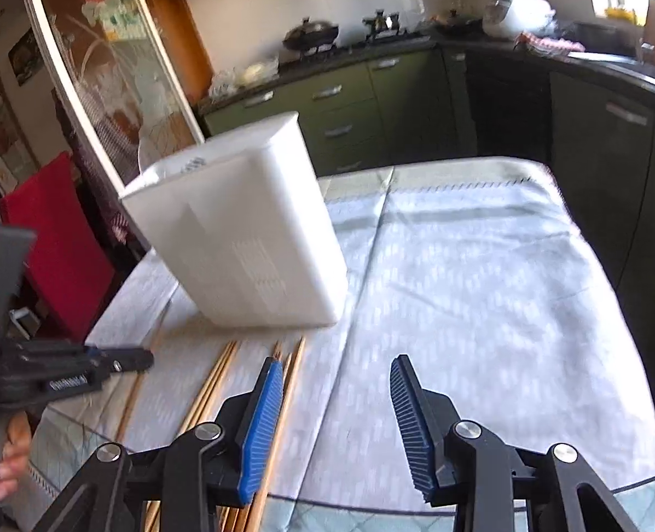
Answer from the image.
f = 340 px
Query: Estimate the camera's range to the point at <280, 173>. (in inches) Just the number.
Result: 8.5
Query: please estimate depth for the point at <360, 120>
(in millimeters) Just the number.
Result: 1666
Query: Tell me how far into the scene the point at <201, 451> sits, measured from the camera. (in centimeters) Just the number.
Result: 6.5
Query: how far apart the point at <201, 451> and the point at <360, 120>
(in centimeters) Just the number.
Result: 180.8
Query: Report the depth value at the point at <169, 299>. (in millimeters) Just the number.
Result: 402
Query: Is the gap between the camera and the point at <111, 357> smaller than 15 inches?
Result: Yes.
